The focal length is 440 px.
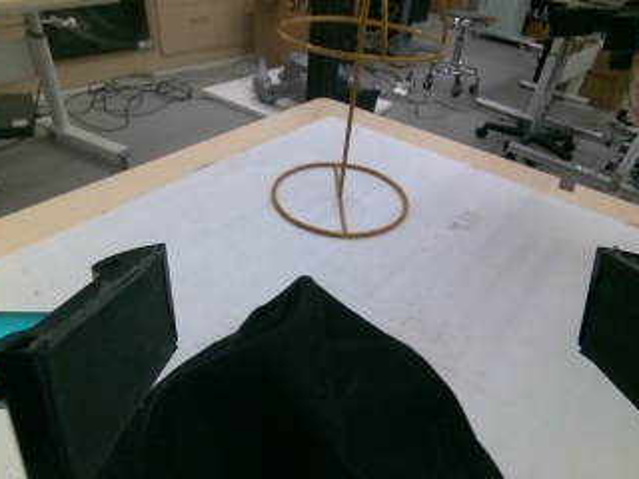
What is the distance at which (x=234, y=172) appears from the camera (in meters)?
0.537

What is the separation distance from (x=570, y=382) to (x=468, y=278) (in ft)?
0.407

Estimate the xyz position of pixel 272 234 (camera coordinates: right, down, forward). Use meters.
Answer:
(-0.048, -0.005, 0.445)

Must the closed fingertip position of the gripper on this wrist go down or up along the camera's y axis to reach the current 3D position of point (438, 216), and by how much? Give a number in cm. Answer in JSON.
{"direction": "up", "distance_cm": 3.4}

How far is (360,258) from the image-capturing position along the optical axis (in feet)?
1.391

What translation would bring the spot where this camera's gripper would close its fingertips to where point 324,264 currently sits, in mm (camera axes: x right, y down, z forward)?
(-8, 16, 300)

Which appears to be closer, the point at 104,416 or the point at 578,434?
the point at 104,416

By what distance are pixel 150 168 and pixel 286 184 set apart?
173mm

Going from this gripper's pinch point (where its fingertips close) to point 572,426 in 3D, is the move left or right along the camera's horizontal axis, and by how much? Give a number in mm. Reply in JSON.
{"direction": "right", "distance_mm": 163}

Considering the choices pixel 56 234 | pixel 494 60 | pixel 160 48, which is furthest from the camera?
pixel 494 60

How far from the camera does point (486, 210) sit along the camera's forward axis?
0.514 meters

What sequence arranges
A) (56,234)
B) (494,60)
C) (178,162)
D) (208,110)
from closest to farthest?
(56,234), (178,162), (208,110), (494,60)

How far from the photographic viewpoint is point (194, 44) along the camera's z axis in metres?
2.863

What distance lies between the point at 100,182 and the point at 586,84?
3380mm

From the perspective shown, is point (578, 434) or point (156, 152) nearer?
point (578, 434)

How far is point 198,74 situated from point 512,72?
2.411 meters

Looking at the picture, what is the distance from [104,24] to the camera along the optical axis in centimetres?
243.3

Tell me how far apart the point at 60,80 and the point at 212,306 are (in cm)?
258.9

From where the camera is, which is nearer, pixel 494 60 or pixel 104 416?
pixel 104 416

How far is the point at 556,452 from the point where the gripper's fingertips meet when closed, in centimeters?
25.6

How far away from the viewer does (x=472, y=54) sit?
3.718 metres

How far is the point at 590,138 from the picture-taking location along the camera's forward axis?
2296 millimetres

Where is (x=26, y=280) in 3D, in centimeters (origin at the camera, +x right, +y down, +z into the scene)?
(-24.5, 3.4, 36.8)

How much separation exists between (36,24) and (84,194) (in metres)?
1.583

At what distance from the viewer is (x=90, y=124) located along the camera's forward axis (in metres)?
2.065

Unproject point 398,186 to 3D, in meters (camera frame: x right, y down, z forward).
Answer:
(0.097, -0.065, 0.533)

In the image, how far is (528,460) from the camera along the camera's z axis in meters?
0.274
